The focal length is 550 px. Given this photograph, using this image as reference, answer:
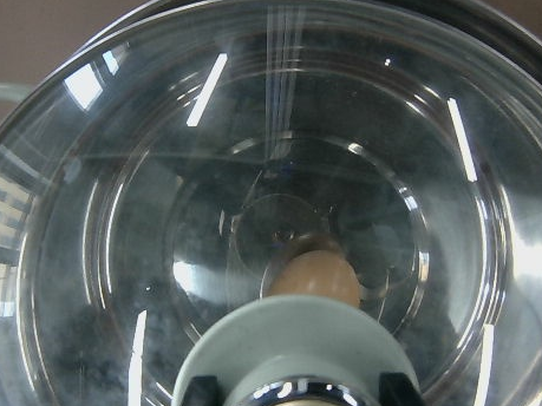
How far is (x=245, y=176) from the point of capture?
257 mm

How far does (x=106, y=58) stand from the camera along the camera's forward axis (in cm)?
17.6

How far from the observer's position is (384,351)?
148 millimetres

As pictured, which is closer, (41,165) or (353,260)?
(41,165)

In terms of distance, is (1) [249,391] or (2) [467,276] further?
(2) [467,276]

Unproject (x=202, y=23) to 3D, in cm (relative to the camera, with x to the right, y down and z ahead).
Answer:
(-2.2, -5.9, 17.7)

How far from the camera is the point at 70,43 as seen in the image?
0.982 feet

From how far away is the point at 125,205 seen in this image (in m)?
0.240

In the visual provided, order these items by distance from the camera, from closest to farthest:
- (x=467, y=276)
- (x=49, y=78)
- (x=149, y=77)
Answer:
(x=49, y=78) < (x=149, y=77) < (x=467, y=276)

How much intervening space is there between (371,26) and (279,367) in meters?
0.115

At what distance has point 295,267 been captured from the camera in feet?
0.870

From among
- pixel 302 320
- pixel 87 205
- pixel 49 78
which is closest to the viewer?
pixel 302 320

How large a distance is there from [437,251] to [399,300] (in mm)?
31

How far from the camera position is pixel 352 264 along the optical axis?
270 mm

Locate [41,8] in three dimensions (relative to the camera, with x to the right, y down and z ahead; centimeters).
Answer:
(-12.6, -10.7, 29.7)

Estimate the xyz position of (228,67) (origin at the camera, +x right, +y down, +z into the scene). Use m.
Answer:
(-0.016, -0.051, 0.206)

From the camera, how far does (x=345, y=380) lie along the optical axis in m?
0.131

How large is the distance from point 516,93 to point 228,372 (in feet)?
0.428

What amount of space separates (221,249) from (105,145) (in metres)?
0.081

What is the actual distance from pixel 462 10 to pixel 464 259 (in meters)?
0.122

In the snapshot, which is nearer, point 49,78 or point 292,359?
point 292,359

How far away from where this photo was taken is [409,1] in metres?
0.172

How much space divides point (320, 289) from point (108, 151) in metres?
0.115
